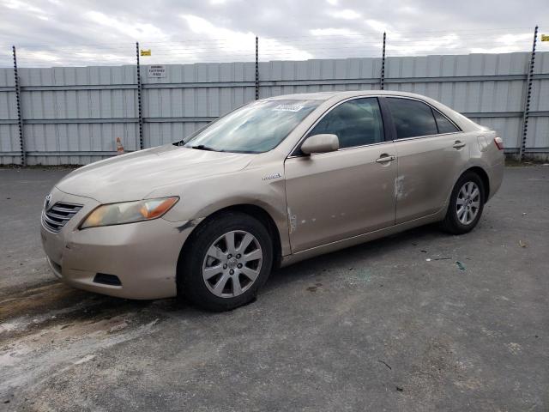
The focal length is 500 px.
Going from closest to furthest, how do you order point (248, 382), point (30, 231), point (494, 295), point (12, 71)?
point (248, 382)
point (494, 295)
point (30, 231)
point (12, 71)

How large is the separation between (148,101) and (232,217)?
9891 mm

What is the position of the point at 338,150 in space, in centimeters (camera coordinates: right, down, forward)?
(53, -46, 408)

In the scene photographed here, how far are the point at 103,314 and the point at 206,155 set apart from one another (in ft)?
4.53

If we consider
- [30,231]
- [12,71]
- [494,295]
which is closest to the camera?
[494,295]

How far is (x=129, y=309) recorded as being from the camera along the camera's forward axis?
3.56 meters

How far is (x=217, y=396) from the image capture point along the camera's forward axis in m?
2.47

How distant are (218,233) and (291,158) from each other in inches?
34.4

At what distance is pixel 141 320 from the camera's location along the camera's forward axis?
3.38 metres

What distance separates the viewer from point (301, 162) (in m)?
3.80

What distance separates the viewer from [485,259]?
15.0 ft

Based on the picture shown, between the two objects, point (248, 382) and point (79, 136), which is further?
point (79, 136)

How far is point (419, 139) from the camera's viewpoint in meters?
4.73

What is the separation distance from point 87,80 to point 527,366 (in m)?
12.3

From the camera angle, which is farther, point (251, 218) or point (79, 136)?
point (79, 136)

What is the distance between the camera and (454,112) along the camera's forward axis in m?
5.32

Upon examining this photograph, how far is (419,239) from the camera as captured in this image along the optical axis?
17.1 ft

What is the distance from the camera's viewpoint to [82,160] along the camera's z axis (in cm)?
1295

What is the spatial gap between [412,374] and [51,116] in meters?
12.5

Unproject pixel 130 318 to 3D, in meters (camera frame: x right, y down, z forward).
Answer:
(-0.98, 0.77, 3.40)

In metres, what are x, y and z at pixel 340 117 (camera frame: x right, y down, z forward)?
(0.56, -0.75, 4.21)

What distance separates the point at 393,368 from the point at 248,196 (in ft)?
4.83

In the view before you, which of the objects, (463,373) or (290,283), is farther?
(290,283)
